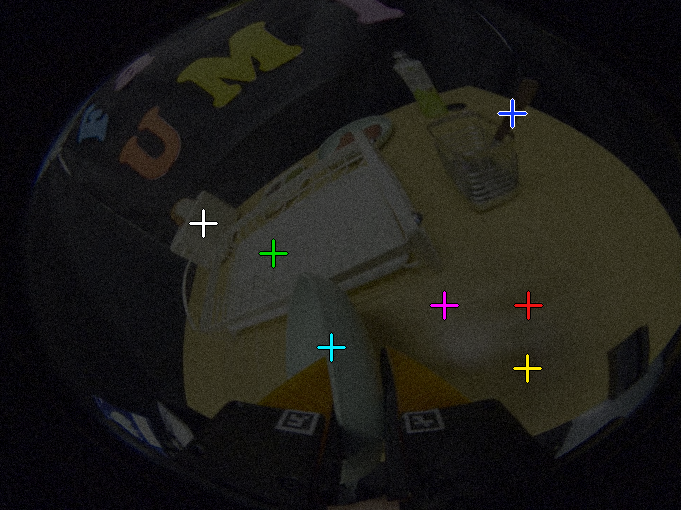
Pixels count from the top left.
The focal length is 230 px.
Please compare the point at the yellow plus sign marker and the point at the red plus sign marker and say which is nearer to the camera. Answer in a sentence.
That's the point at the yellow plus sign marker.
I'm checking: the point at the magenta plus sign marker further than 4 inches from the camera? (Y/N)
Y
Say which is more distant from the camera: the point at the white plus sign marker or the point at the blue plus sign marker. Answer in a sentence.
The point at the white plus sign marker is further.
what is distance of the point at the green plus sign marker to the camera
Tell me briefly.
Approximately 16.7 inches.
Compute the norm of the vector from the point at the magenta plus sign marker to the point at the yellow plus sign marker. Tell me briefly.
Approximately 4.5 inches.
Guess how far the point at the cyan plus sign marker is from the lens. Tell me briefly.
3.8 inches from the camera.
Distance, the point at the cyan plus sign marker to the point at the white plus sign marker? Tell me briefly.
Just about 24.0 inches.
